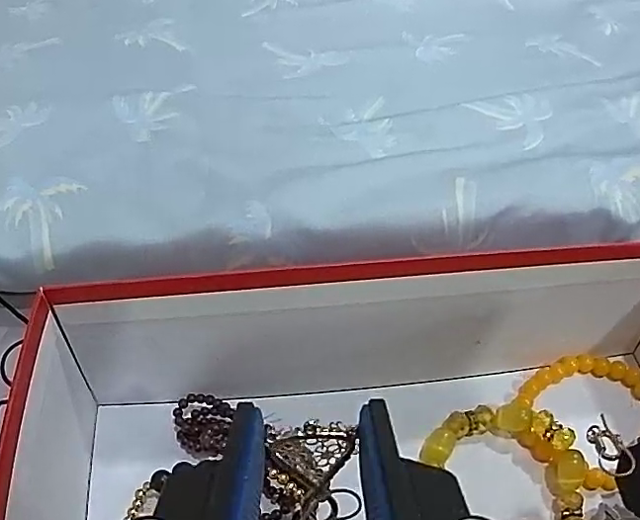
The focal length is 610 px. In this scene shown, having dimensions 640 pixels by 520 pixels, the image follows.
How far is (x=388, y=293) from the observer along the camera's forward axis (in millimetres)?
190

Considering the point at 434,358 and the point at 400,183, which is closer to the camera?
the point at 434,358

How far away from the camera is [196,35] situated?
1.161 ft

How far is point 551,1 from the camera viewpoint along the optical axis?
432 mm

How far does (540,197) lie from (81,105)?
0.757 ft

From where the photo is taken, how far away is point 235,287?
0.182 meters

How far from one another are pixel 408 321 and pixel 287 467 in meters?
0.062

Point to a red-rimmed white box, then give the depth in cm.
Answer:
(357,277), 18.5 cm

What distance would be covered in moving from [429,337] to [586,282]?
59 mm

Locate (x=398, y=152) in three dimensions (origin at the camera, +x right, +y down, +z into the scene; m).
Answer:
(0.036, -0.049, 0.273)

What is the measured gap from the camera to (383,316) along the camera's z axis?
0.197 meters

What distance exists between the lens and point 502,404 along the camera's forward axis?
0.219 m

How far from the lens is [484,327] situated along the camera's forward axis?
0.683 feet

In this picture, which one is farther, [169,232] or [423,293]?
[169,232]

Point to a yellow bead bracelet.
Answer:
(565, 410)

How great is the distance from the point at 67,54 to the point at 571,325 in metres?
0.314

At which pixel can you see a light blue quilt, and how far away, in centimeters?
(327, 64), 33.1 centimeters

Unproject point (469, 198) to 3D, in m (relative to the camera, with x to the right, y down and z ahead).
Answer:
(0.063, -0.026, 0.251)

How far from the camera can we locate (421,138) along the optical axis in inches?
11.10

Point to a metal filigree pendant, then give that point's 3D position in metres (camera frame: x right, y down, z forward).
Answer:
(308, 460), at (-0.004, 0.066, 0.192)

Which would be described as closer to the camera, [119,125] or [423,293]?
[423,293]
